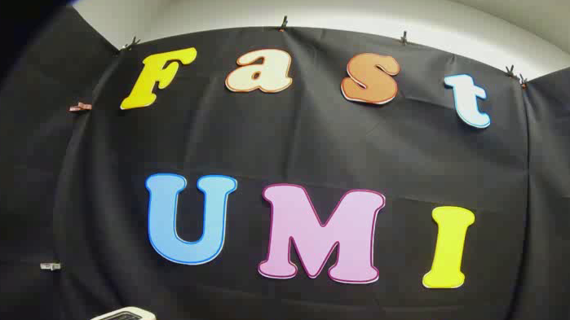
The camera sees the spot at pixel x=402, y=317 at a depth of 23.8 in.
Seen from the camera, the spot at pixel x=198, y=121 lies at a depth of 35.5 in.
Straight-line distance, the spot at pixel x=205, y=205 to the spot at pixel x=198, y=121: 13.1 in.
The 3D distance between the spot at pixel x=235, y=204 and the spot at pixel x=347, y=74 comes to 25.0 in.
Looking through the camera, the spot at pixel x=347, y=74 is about 36.0 in away.
